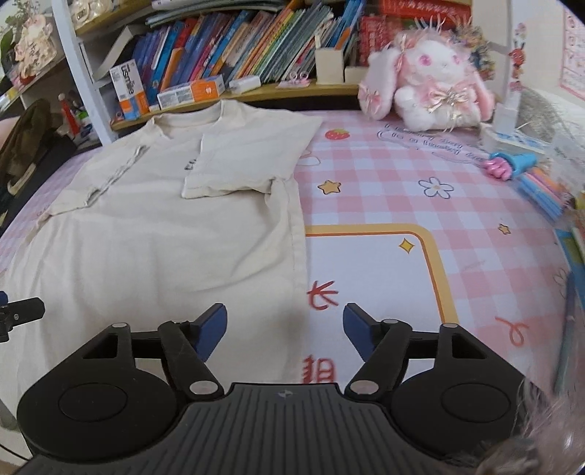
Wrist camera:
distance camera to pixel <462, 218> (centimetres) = 23.2
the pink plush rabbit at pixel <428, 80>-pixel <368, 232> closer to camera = pixel <368, 232>
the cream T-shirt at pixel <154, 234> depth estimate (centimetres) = 27.3
